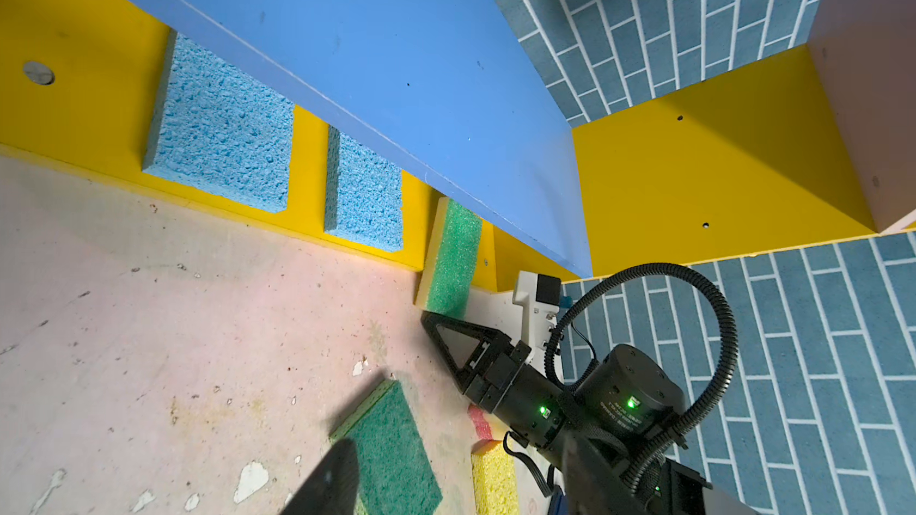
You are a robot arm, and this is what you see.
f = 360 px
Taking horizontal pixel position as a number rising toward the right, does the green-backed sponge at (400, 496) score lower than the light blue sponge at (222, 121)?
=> no
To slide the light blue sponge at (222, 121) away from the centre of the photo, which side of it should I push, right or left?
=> right
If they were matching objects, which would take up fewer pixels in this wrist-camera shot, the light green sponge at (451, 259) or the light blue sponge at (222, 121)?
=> the light green sponge
